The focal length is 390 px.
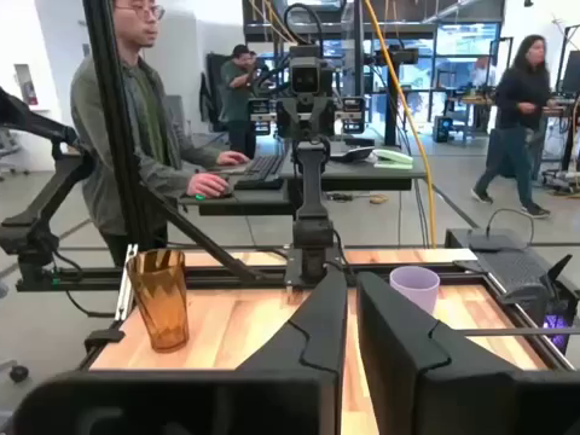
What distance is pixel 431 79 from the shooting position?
17.012ft

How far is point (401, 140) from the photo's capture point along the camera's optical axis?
1546mm

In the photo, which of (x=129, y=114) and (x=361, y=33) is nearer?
(x=129, y=114)

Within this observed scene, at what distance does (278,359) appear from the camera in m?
0.061

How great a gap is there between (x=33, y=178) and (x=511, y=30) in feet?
20.592

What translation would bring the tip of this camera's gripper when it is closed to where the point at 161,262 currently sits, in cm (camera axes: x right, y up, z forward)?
(-22.8, -5.5, 55.4)

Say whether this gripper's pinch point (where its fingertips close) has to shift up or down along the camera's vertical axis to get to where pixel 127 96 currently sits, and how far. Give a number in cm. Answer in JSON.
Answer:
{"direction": "up", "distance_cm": 24.5}

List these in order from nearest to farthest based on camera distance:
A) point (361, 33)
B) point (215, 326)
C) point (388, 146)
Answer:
point (215, 326), point (361, 33), point (388, 146)

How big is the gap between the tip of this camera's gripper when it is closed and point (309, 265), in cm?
72.6

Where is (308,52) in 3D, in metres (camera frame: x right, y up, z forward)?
(0.031, 0.262, 0.625)

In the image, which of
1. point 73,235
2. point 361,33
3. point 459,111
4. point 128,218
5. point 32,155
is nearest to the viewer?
point 128,218

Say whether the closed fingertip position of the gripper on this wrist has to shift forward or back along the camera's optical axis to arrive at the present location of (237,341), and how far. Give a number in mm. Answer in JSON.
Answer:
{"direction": "forward", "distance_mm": 578}

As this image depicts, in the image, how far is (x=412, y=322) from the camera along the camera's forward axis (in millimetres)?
74

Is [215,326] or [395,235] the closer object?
[215,326]

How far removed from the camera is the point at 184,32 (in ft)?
16.898

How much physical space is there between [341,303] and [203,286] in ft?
2.675

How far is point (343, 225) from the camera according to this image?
3526mm

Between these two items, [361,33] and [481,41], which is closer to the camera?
[361,33]

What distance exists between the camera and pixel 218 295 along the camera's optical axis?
83.0 cm

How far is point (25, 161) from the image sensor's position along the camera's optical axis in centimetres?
498.7

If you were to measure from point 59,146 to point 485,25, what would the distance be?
5507mm

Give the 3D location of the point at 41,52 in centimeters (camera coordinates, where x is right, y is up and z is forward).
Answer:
(-276.4, 184.4, 459.6)

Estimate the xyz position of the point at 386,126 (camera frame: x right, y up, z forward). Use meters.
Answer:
(0.391, 0.369, 1.572)

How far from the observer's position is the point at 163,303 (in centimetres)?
64.3

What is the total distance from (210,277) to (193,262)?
0.097 metres

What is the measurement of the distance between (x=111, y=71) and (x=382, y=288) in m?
0.769

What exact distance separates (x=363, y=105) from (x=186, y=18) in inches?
206.00
